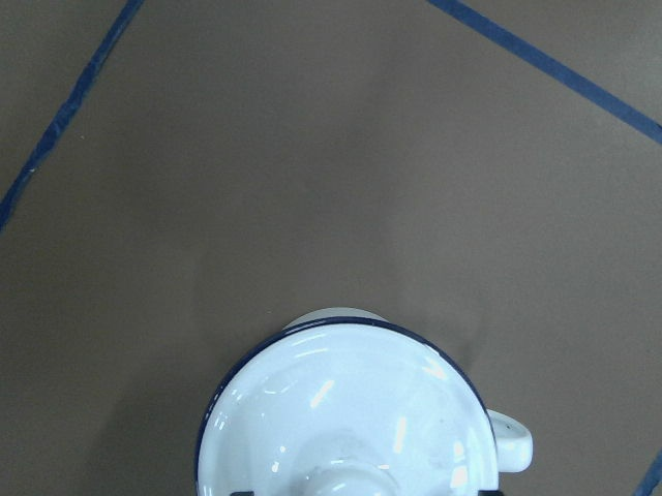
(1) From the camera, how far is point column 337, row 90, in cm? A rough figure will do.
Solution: The camera is 27 cm from point column 337, row 90.
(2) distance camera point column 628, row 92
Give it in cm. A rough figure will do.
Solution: Somewhere near 27 cm.
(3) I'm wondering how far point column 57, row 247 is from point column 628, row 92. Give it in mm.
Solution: Just about 337 mm.
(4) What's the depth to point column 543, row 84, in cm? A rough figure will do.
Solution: It's 27 cm away.
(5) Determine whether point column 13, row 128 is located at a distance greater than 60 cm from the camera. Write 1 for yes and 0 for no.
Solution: 0
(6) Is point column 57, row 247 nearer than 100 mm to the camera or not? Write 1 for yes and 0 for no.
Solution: 0
